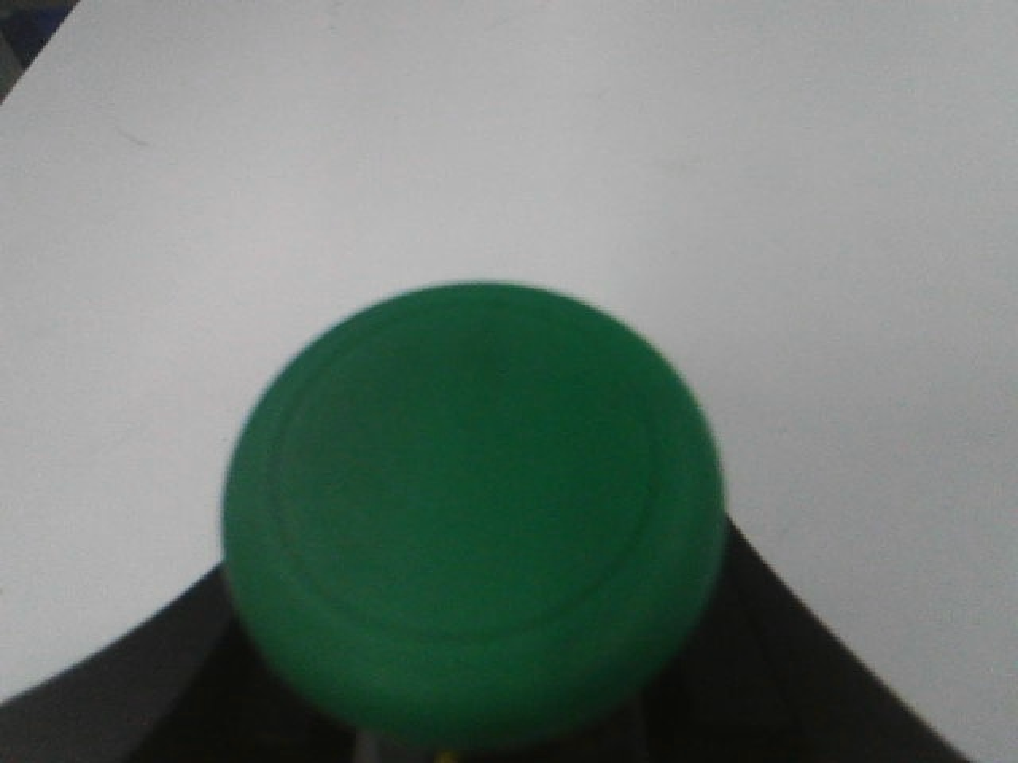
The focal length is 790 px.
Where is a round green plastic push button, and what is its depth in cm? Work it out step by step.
Location: (474, 515)
Endpoints: (225, 516), (722, 516)
Size in pixels = 722 - 225 = 497 px
Real size ≈ 4.3 cm
Depth = focal length * real size / size in pixels = 790 * 4.3 / 497 = 6.8 cm
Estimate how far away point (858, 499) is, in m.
0.136
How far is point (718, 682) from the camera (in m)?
0.071
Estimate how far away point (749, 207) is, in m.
0.183
